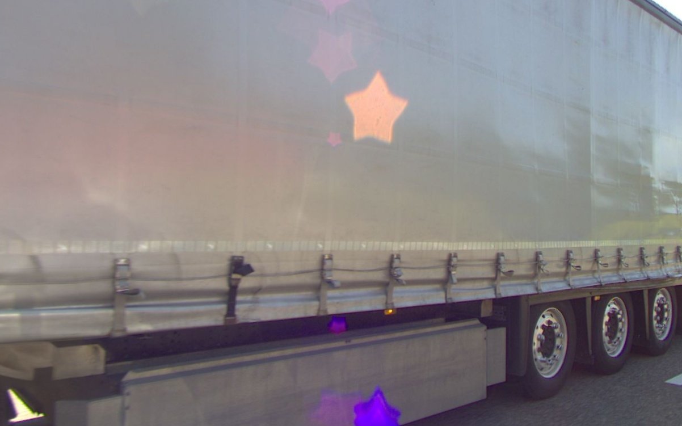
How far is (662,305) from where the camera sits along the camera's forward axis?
21.2ft

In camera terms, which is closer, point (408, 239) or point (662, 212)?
point (408, 239)

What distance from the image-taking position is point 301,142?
298 centimetres

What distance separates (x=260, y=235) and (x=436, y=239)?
125 centimetres

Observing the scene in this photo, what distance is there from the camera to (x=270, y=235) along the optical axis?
2.74m

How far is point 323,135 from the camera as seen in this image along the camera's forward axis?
3023 mm

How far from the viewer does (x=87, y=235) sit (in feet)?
7.14

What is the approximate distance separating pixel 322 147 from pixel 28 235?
1.49m

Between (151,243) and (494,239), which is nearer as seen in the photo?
(151,243)

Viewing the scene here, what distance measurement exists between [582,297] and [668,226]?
1626 mm

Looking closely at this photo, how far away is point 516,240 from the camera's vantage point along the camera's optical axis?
426cm

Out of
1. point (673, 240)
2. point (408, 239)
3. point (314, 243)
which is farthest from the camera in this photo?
point (673, 240)

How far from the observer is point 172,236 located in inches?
95.5

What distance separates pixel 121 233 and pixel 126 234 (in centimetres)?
10

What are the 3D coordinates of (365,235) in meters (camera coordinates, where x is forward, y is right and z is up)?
(3.16, 0.13, -0.12)

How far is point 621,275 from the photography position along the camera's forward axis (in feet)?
18.2

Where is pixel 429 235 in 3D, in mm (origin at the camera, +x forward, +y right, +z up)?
(3485, 545, -137)

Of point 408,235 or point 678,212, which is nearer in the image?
point 408,235

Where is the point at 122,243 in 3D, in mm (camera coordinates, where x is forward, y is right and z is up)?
(2269, -887, -120)

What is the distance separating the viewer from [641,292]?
6417 mm

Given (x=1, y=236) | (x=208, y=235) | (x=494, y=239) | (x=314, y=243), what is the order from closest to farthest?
(x=1, y=236)
(x=208, y=235)
(x=314, y=243)
(x=494, y=239)

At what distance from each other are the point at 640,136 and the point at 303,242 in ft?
15.4

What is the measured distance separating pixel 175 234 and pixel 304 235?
68 centimetres
